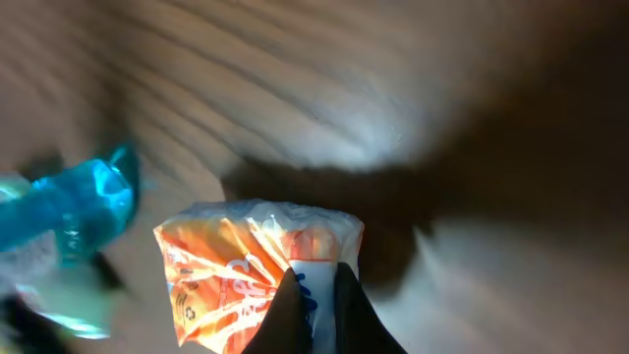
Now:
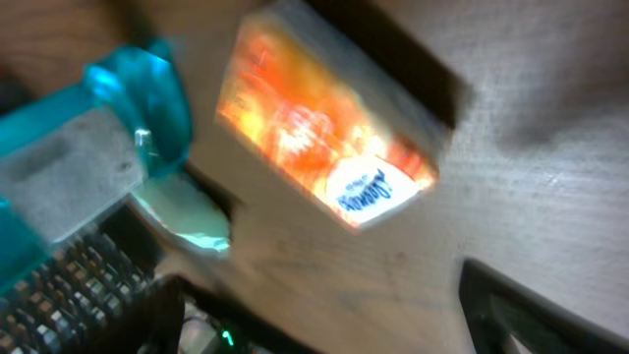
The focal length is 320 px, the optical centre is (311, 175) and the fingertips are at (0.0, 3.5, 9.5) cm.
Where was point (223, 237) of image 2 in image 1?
[102, 328]
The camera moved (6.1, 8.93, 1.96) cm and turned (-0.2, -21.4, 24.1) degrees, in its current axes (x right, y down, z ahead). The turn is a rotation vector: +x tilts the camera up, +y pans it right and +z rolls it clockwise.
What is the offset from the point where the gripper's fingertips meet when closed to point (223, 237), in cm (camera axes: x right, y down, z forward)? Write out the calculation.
Match in image 1: (102, 328)
Lens distortion: small
Without the rotation = (102, 328) rotated by (0.2, 21.4, -24.1) degrees = (309, 350)
Disparity in y = 350 - 237 = 113 px
Pixels from centre = 350 - 175 = 175 px
Depth = (focal length · move down - pixels from centre · move ahead) / disparity = (320 · 8.93 - 175 · 1.96) / 113 = (2857.6 - 343) / 113 = 2514.6 / 113 = 22.3 cm
Right of the camera = (x - centre x) · depth / focal length = (223 - 311) · 22.3 / 320 = -6.1 cm
Down from the camera = (y - centre y) · depth / focal length = (237 - 175) · 22.3 / 320 = 4.3 cm
From the fingertips = (right, down, depth) - fingertips = (-6.1, 4.3, 22.3) - (0.0, 3.5, 9.5) = (-6.1, 0.8, 12.8) cm
Is that point where the fingertips would close? no
